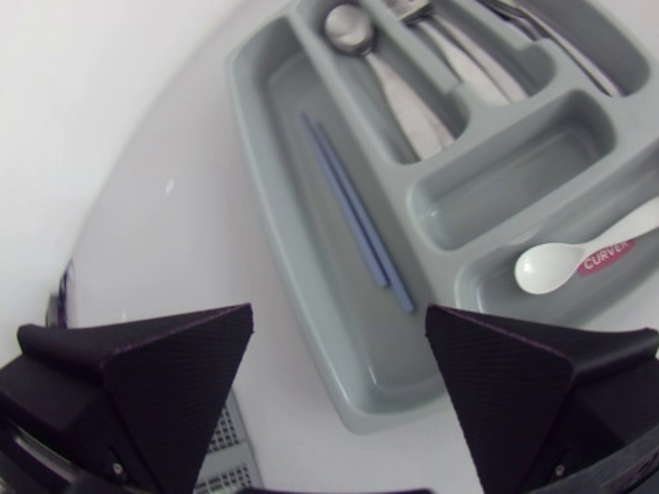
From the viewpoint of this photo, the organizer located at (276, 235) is 0.201 m away.
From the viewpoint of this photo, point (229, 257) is 0.295 m away.
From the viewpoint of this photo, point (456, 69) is 0.193 m away.
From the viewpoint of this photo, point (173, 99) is 0.474 m away.
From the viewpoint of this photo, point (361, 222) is 0.217 m away.
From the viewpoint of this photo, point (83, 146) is 0.521 m away.
